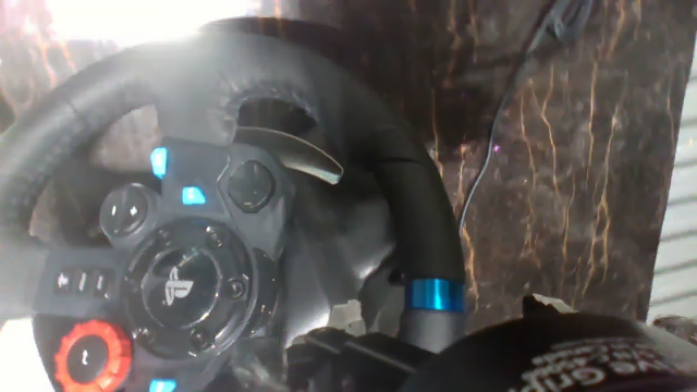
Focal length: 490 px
Can you estimate how far the surface at (650, 96) is from the surface at (626, 152)? Give it in m. Round it. Leave out the unit. 0.06
Depth to the surface at (626, 152), please. Give it in m. Round it. Leave out the unit. 0.49
Please identify which of the surface at (493, 172) and the surface at (29, 190) is nearest the camera. surface at (29, 190)
